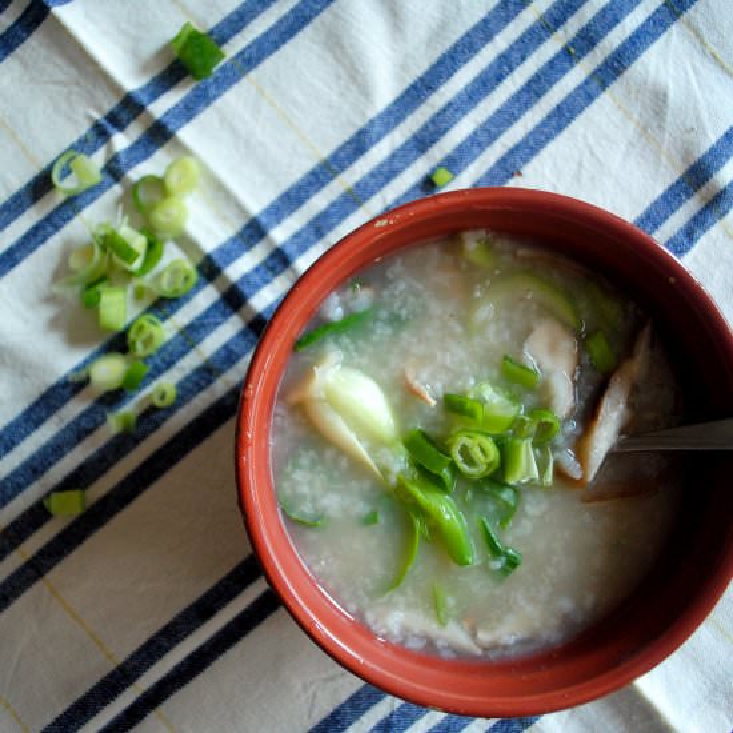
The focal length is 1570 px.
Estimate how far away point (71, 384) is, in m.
0.459
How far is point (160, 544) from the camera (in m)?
0.456
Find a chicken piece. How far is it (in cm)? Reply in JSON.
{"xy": [613, 408], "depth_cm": 42.3}
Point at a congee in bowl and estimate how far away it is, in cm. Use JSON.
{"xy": [476, 445], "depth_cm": 41.7}
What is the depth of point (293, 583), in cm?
41.2
